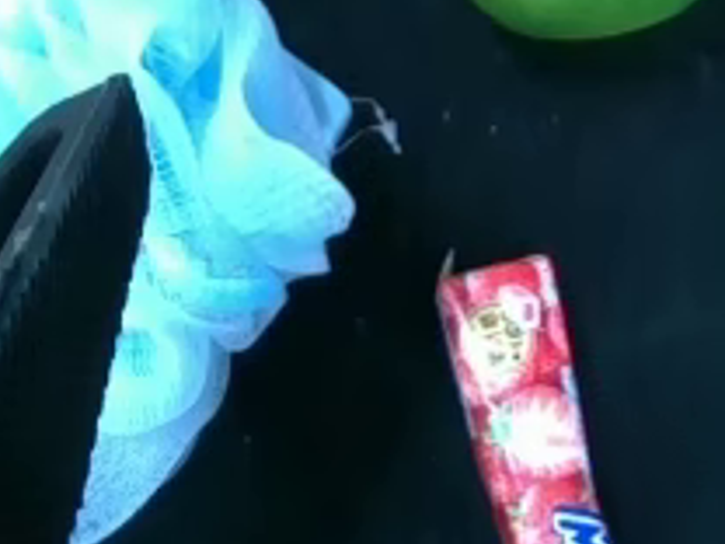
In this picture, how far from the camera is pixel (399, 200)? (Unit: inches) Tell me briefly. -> Around 11.9 inches.
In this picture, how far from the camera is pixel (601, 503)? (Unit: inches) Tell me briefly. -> 11.3 inches.
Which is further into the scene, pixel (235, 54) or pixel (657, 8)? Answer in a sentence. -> Pixel (657, 8) is the more distant one.
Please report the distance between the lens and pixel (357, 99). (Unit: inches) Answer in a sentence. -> The depth is 12.1 inches.
